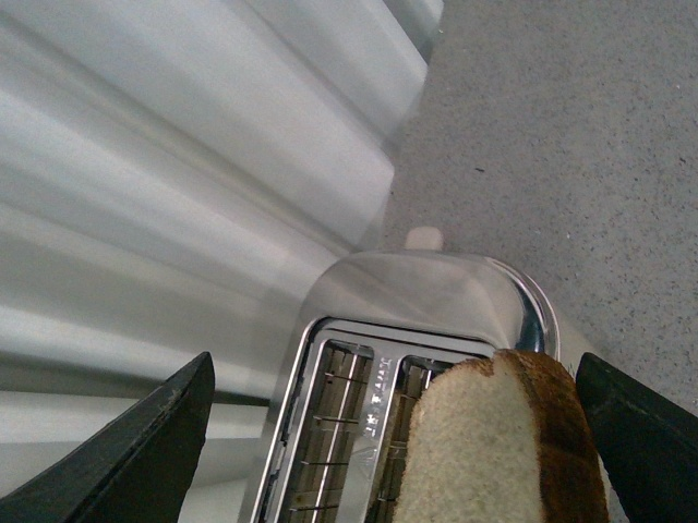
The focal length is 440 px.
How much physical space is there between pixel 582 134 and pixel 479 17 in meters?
0.231

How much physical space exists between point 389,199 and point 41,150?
0.349 metres

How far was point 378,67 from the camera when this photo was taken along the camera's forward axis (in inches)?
20.15

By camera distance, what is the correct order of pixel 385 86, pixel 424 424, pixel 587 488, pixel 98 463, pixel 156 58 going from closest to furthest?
pixel 98 463, pixel 587 488, pixel 424 424, pixel 156 58, pixel 385 86

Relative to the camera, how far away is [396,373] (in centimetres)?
21.8

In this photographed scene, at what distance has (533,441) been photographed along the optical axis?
0.311 ft

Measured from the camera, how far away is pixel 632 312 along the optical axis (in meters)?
0.322

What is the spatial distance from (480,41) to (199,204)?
0.392 meters

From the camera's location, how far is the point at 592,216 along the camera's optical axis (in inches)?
14.33

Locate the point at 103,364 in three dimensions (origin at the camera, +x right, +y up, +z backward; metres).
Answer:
(-0.170, -0.068, -0.298)

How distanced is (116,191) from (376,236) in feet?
0.951

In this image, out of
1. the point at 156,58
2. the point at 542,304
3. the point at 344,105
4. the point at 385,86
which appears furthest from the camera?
the point at 385,86

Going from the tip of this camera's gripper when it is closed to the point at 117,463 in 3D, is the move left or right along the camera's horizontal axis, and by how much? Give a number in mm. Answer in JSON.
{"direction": "left", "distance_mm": 43}

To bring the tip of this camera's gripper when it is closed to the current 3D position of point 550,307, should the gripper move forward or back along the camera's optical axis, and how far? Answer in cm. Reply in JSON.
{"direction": "forward", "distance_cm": 9.3}

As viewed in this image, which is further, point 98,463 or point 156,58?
point 156,58

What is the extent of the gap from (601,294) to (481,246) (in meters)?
0.116

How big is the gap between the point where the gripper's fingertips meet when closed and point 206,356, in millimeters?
40

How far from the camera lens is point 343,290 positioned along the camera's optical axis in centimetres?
26.1

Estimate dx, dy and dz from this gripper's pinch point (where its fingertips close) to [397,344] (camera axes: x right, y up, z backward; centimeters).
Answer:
(1.7, -1.7, -12.2)

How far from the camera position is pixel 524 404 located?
99mm

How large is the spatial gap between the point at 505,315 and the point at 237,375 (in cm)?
25.8

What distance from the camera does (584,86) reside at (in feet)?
1.338

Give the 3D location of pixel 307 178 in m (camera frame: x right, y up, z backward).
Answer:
(-0.046, 0.095, -0.466)

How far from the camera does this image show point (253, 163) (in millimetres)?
433

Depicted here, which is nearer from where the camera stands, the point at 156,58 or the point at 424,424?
the point at 424,424

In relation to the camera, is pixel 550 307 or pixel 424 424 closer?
pixel 424 424

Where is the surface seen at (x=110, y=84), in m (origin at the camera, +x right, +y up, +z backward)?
(-0.187, 0.143, -0.336)
